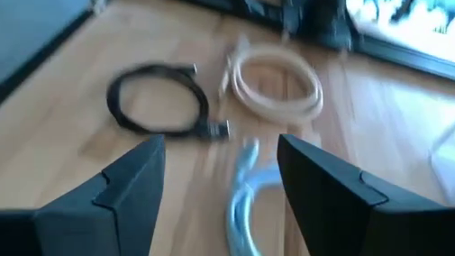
Which is nearer the fingertip pads, the white coil at pixel (274,80) or the black coil at pixel (161,104)? Return JSON.
Answer: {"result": "black coil"}
